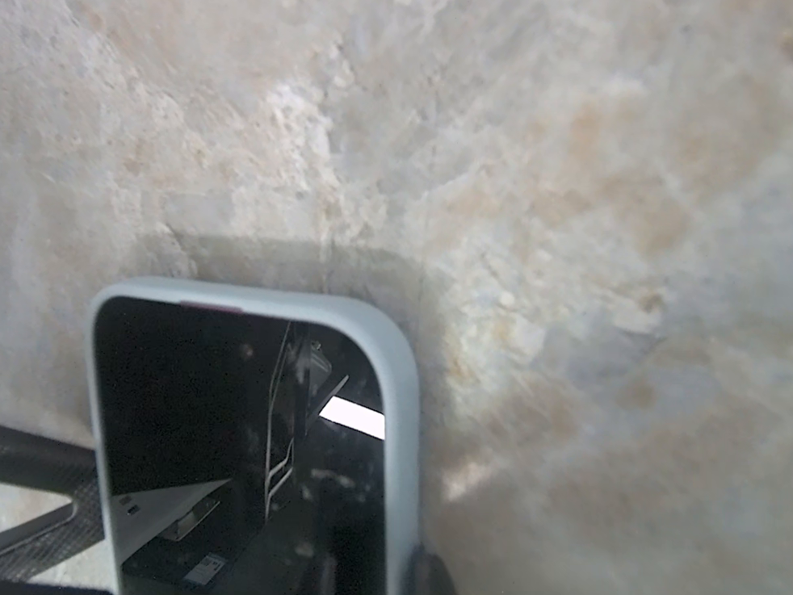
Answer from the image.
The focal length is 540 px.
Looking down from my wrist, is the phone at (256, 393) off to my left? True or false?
true

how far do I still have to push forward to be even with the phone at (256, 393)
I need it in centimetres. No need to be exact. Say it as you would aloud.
two centimetres

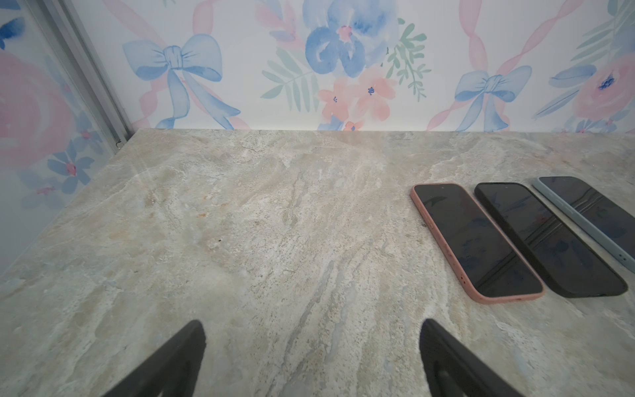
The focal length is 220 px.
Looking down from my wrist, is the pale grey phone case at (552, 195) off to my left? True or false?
false

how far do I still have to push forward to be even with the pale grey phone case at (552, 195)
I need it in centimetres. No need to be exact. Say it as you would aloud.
twenty-one centimetres

